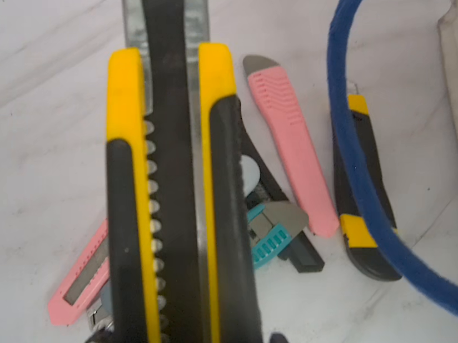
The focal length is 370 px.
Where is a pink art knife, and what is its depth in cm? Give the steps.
Pixel: (267, 78)
Endpoints: (257, 55), (332, 234)
Size in pixels = sqrt((332 - 257)^2 + (234 - 55)^2) = 194 px
True size ≈ 15.6 cm
Depth = focal length * true size / size in pixels = 370 * 15.6 / 194 = 29.8 cm
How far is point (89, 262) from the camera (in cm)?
28.1
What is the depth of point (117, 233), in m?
0.075
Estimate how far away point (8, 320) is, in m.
0.277
